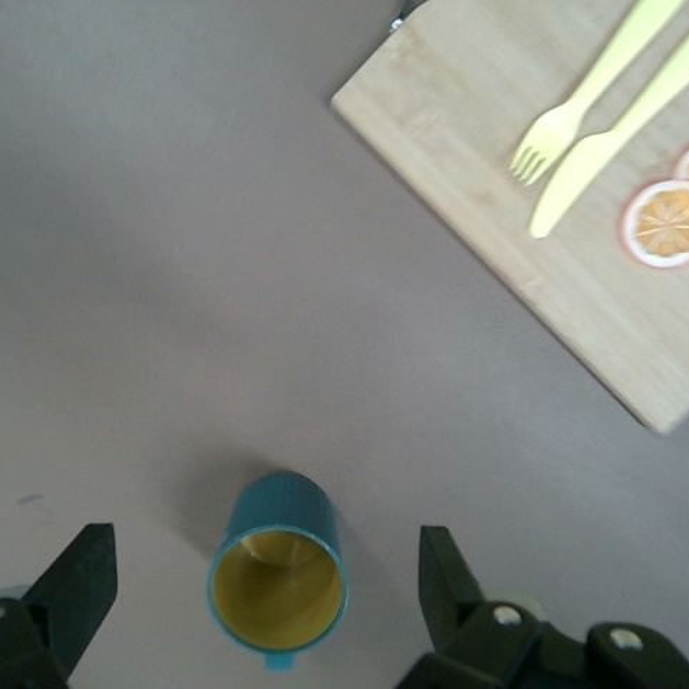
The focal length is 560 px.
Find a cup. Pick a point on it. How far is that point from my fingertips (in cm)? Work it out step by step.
Where the fingertips would meet: at (266, 561), depth ≈ 16.4 cm
Cup: at (276, 572), depth ≈ 40.9 cm
Forward = object depth - fingertip depth = 40.9 - 16.4 = 24.5 cm
Right of the fingertips ≈ -0.8 cm
Down from the fingertips ≈ 10.1 cm
Distance = √(forward² + right² + down²) = √(24.5² + (-0.8)² + 10.1²) = 26.5 cm
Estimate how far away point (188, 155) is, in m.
0.386
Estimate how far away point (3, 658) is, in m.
0.090
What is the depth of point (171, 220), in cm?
39.2
